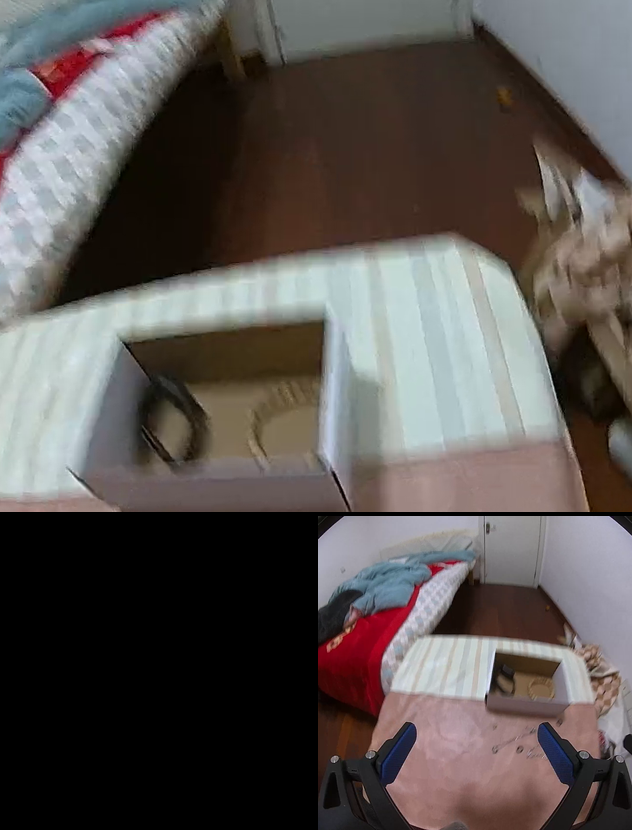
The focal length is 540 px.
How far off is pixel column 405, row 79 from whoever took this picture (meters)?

1.96

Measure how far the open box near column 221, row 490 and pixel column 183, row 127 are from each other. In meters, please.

1.88

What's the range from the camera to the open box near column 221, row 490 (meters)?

0.31

